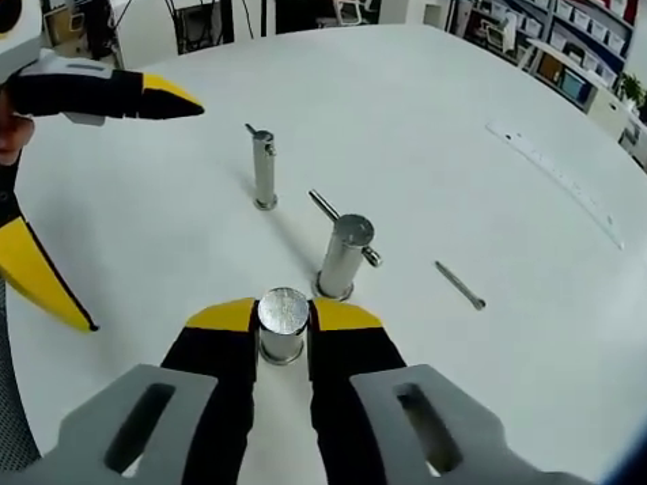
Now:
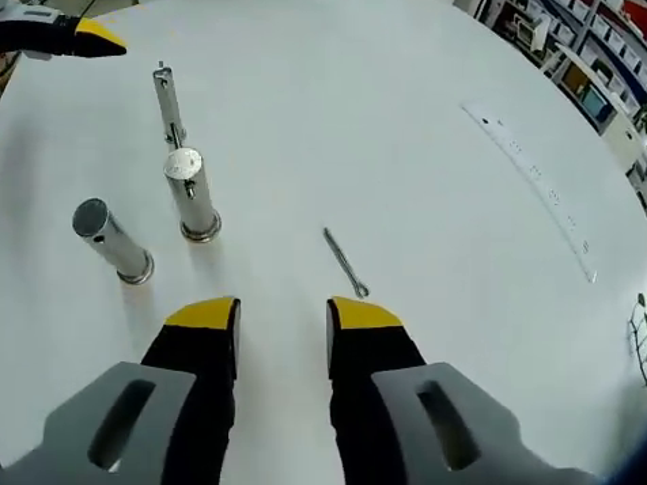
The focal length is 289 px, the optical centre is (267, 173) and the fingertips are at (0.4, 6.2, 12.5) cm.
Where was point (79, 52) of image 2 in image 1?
[145, 113]
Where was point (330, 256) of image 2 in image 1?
[444, 281]
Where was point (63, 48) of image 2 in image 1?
[123, 109]
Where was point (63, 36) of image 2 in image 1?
[125, 94]
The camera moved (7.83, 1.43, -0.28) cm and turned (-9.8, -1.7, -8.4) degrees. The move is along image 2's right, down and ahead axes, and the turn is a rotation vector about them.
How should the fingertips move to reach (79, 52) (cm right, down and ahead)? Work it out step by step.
In image 1: (145, 113)
Lens distortion: too large to triangulate
Depth: about 17.7 cm
Right of the camera: about -14.8 cm
Down from the camera: about -9.6 cm
Offset = (right, down, depth) - fingertips = (-14.8, -9.6, 17.7) - (0.4, 6.2, 12.5) = (-15.2, -15.8, 5.2) cm
Between the fingers? no
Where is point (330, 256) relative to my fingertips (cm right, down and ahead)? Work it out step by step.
In image 1: (444, 281)
Lens distortion: too large to triangulate
Depth: about 17.4 cm
Right of the camera: about 4.0 cm
Down from the camera: about 5.2 cm
Offset = (right, down, depth) - fingertips = (4.0, 5.2, 17.4) - (0.4, 6.2, 12.5) = (3.6, -1.0, 4.9) cm
Between the fingers? no
